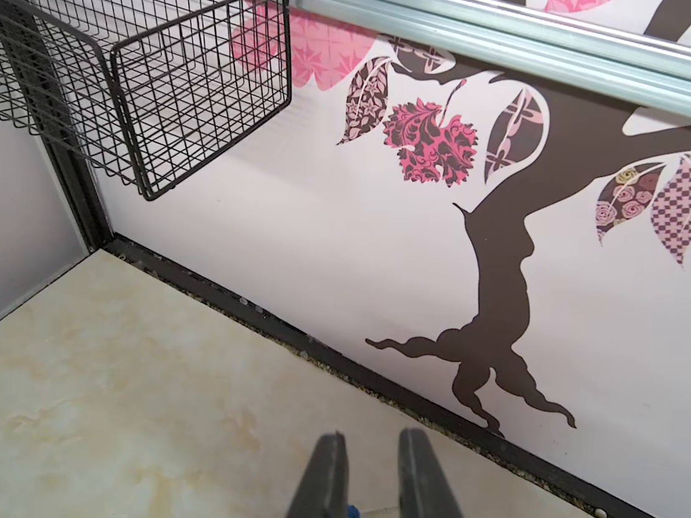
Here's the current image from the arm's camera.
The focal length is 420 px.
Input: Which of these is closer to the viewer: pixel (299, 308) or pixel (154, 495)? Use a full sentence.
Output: Of pixel (299, 308) and pixel (154, 495), the shallower in depth is pixel (154, 495).
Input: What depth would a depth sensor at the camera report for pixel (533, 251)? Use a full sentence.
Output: Pixel (533, 251) has a depth from the camera of 0.382 m.
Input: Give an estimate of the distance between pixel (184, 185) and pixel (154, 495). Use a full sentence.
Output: The straight-line distance between pixel (184, 185) and pixel (154, 495) is 0.324 m.
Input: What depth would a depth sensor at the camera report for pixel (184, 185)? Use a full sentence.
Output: Pixel (184, 185) appears at a camera distance of 0.556 m.
